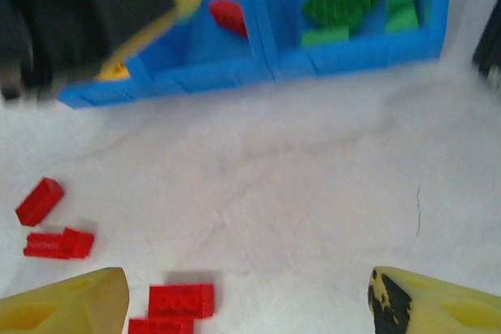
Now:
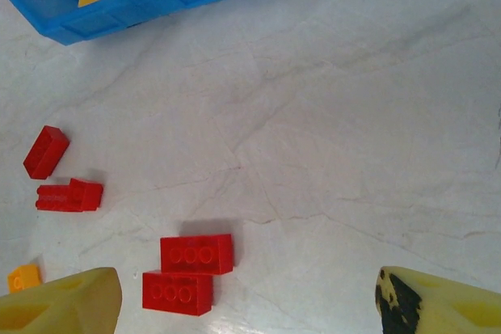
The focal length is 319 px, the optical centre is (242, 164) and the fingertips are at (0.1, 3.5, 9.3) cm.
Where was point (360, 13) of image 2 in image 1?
[322, 114]
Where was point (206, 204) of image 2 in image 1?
[191, 257]
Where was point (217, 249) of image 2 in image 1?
[201, 296]
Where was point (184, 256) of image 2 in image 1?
[170, 303]
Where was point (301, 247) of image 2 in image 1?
[272, 297]
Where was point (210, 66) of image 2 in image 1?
[203, 140]
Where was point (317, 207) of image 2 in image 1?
[286, 263]
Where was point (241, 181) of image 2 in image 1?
[224, 238]
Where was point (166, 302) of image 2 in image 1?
out of view
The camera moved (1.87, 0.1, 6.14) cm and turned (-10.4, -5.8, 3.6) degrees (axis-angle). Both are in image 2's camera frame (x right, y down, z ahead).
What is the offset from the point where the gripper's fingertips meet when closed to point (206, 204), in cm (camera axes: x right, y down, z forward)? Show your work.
In image 1: (191, 257)
Lens distortion: small
With the camera's turn undone = (191, 257) rotated by (10.4, 5.8, -3.6) degrees = (229, 198)
Disparity in x = 229 - 206 = 23 px
Pixels from centre = 229 - 242 = -13 px
Depth = (focal length * move right - pixels from centre * move ahead) / disparity = (319 * 1.87 - (-13) * 6.14) / 23 = (596.53 - (-79.82)) / 23 = 676.35 / 23 = 29.4 cm
Right of the camera = (x - centre x) * depth / focal length = (206 - 242) * 29.4 / 319 = -3.3 cm
Down from the camera = (y - centre y) * depth / focal length = (204 - 164) * 29.4 / 319 = 3.7 cm
From the fingertips = (right, down, depth) - fingertips = (-3.3, 3.7, 29.4) - (0.1, 3.5, 9.3) = (-3.4, 0.2, 20.1) cm
Would the fingertips close on that exact spot? no
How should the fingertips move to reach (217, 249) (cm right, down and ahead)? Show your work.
In image 1: (201, 296)
Lens distortion: small
With the camera's turn undone = (201, 296) rotated by (10.4, 5.8, -3.6) degrees = (241, 233)
Disparity in x = 241 - 217 = 24 px
Pixels from centre = 241 - 242 = -1 px
Depth = (focal length * move right - pixels from centre * move ahead) / disparity = (319 * 1.87 - (-1) * 6.14) / 24 = (596.53 - (-6.14)) / 24 = 602.67 / 24 = 25.1 cm
Right of the camera = (x - centre x) * depth / focal length = (217 - 242) * 25.1 / 319 = -2.0 cm
Down from the camera = (y - centre y) * depth / focal length = (249 - 164) * 25.1 / 319 = 6.7 cm
From the fingertips = (right, down, depth) - fingertips = (-2.0, 6.7, 25.1) - (0.1, 3.5, 9.3) = (-2.1, 3.2, 15.8) cm
Would the fingertips close on that exact spot? no
